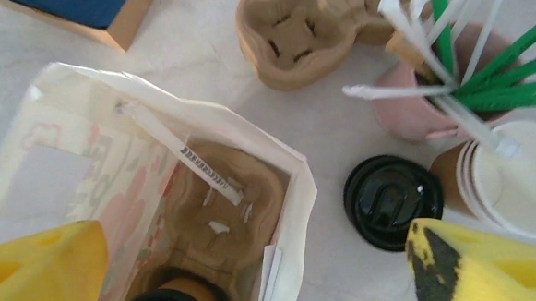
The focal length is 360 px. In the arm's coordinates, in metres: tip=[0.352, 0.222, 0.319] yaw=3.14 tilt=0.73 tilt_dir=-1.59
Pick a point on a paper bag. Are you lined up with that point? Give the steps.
Paper bag: at (75, 161)
Going straight down, the gripper lands at: (252, 212)
Offset right in the image ≈ -0.088 m
Offset up in the image ≈ 0.030 m
Image right, in the arm's axes = (cos(yaw), sin(yaw)) = (cos(3.14), sin(3.14)) = (-1.000, 0.002)
Image up, in the arm's axes = (-sin(yaw), cos(yaw)) = (-0.002, -1.000)
Move = offset right × image right + offset up × image up = -0.088 × (-1.000, 0.002) + 0.030 × (-0.002, -1.000) = (0.088, -0.030) m
Goal = tip + move = (0.352, 0.222) + (0.088, -0.030) = (0.440, 0.192) m
Length of the move = √(0.088² + (-0.030)²) = 0.093 m
Lined up (within 0.02 m)? 0.093 ≥ 0.02, so no
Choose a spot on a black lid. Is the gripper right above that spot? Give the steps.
Black lid: at (390, 190)
Going straight down, the gripper lands at: (252, 212)
Offset right in the image ≈ 0.139 m
Offset up in the image ≈ 0.019 m
Image right, in the arm's axes = (cos(yaw), sin(yaw)) = (cos(3.14), sin(3.14)) = (-1.000, 0.002)
Image up, in the arm's axes = (-sin(yaw), cos(yaw)) = (-0.002, -1.000)
Move = offset right × image right + offset up × image up = 0.139 × (-1.000, 0.002) + 0.019 × (-0.002, -1.000) = (-0.139, -0.019) m
Goal = tip + move = (0.352, 0.222) + (-0.139, -0.019) = (0.213, 0.203) m
Length of the move = √((-0.139)² + (-0.019)²) = 0.140 m
Lined up (within 0.02 m)? 0.140 ≥ 0.02, so no
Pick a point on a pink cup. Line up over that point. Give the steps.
Pink cup: at (411, 118)
Going straight down, the gripper lands at: (252, 212)
Offset right in the image ≈ 0.149 m
Offset up in the image ≈ 0.082 m
Image right, in the arm's axes = (cos(yaw), sin(yaw)) = (cos(3.14), sin(3.14)) = (-1.000, 0.002)
Image up, in the arm's axes = (-sin(yaw), cos(yaw)) = (-0.002, -1.000)
Move = offset right × image right + offset up × image up = 0.149 × (-1.000, 0.002) + 0.082 × (-0.002, -1.000) = (-0.149, -0.082) m
Goal = tip + move = (0.352, 0.222) + (-0.149, -0.082) = (0.203, 0.140) m
Length of the move = √((-0.149)² + (-0.082)²) = 0.170 m
Lined up to begin with (within 0.02 m)? 0.170 ≥ 0.02, so no
